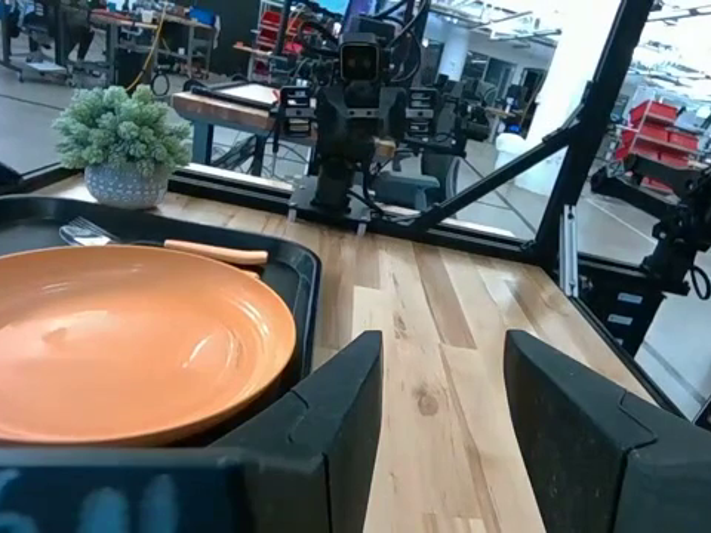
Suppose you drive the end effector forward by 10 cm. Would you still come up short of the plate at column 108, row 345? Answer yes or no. yes
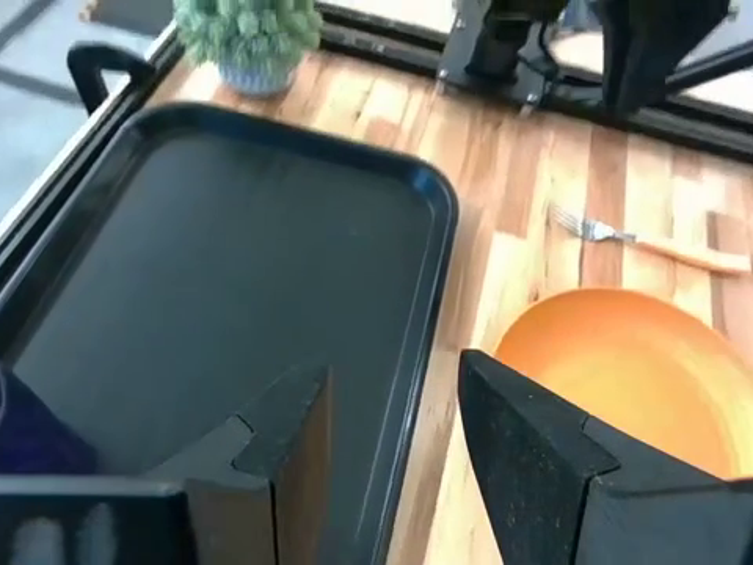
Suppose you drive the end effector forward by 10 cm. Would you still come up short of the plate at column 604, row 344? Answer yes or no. yes
